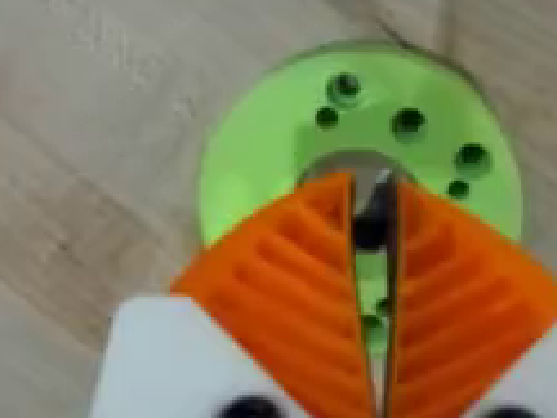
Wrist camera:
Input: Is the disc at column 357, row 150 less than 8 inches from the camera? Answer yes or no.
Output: no
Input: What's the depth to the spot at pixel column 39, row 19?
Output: 10.7 inches
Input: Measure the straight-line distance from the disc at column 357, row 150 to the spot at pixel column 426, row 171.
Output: 0.8 inches
